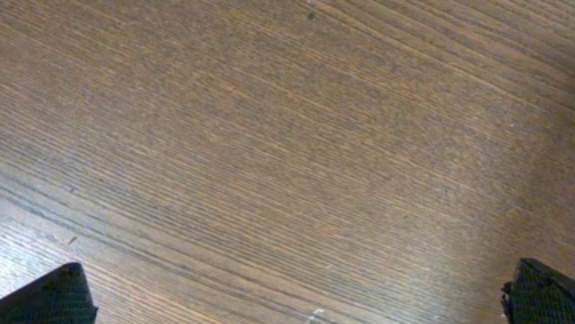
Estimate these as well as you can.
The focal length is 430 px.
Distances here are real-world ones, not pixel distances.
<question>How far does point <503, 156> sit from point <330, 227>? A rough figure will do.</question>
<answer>Approximately 0.10 meters.</answer>
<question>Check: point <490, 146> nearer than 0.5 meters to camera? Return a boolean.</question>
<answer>True</answer>
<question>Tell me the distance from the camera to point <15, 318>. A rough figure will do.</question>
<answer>Approximately 0.07 meters.</answer>
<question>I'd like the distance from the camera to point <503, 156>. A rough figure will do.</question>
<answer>Approximately 0.23 meters.</answer>
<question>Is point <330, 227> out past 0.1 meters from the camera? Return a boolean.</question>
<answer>True</answer>
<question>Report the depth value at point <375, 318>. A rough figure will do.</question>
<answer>Approximately 0.24 meters.</answer>
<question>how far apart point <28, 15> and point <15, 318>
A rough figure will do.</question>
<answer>Approximately 0.22 meters.</answer>
